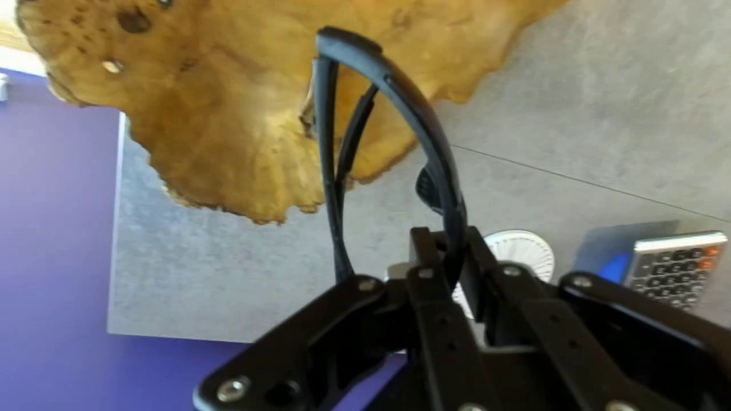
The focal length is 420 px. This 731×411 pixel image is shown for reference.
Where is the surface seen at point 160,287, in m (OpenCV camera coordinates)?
(-0.159, 0.063, 0.324)

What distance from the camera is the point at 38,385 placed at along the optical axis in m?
0.286

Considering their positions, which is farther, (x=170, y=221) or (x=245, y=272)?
(x=245, y=272)

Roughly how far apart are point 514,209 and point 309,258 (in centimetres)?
17.8

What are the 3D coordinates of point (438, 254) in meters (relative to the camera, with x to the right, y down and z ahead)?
(0.024, 0.016, 0.142)

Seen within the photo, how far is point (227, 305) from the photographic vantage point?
346 millimetres

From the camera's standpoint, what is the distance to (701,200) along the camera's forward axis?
0.398m

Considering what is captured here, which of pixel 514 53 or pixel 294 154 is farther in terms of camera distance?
pixel 514 53

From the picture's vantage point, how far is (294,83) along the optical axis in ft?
0.761

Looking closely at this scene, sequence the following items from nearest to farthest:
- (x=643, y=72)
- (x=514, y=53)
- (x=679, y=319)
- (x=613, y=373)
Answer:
1. (x=613, y=373)
2. (x=679, y=319)
3. (x=514, y=53)
4. (x=643, y=72)

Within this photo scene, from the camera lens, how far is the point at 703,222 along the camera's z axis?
0.414 metres

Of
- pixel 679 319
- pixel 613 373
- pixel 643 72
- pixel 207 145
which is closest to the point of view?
pixel 613 373

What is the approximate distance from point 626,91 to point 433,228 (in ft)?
0.599

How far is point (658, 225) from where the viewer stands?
40.2cm

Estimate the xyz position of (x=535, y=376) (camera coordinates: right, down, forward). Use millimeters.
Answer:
(35, 36, 88)

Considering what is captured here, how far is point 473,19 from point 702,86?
232mm

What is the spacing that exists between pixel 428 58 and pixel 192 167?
145 mm

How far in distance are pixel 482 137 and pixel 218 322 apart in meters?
0.262

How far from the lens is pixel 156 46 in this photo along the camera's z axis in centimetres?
19.8

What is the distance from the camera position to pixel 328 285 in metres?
0.358

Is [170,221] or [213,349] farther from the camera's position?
[213,349]

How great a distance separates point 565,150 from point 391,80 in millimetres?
269

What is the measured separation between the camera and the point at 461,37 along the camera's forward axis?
237 millimetres
